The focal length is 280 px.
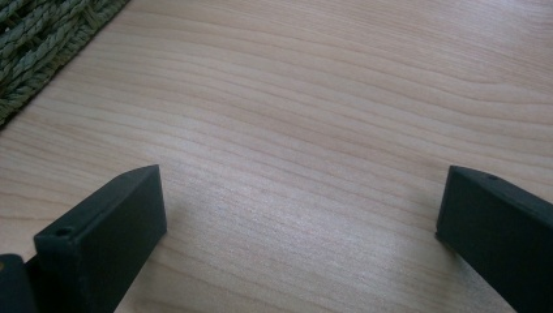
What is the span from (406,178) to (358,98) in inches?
1.52

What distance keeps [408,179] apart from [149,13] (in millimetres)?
146

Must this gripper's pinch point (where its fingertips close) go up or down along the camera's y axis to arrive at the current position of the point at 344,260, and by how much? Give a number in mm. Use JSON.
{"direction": "down", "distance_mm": 27}

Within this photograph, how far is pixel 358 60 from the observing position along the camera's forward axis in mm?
130

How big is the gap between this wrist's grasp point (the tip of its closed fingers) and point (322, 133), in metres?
0.02

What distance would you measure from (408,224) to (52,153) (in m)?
0.14

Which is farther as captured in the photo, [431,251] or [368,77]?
[368,77]

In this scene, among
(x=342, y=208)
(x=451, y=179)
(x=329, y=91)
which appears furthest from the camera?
(x=329, y=91)

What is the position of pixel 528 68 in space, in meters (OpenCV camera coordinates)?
(0.114, -0.040, 0.128)

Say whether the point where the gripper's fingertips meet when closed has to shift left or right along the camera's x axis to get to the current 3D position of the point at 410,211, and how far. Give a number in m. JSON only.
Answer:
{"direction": "right", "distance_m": 0.038}

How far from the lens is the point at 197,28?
0.14 metres

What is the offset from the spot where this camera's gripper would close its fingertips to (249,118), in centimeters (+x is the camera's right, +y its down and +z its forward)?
(-2.0, -2.2, 0.4)

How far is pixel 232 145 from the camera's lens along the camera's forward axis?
0.11m

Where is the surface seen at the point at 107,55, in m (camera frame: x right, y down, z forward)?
(-0.079, -0.047, 0.132)

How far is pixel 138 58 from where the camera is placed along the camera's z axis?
13.1 centimetres

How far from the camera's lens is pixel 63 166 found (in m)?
0.11

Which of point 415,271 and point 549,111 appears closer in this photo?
point 415,271

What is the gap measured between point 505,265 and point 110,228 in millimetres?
88

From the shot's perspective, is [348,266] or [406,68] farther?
[406,68]

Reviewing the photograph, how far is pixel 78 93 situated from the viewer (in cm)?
12.2

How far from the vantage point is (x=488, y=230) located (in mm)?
67

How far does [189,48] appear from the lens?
0.13 m

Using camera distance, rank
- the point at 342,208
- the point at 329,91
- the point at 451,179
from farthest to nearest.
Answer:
the point at 329,91, the point at 342,208, the point at 451,179

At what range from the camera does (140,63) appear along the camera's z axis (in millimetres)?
130

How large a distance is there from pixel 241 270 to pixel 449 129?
9.6 cm

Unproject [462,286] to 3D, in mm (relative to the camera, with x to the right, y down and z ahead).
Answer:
(59, 41, 88)

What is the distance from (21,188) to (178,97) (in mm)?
66
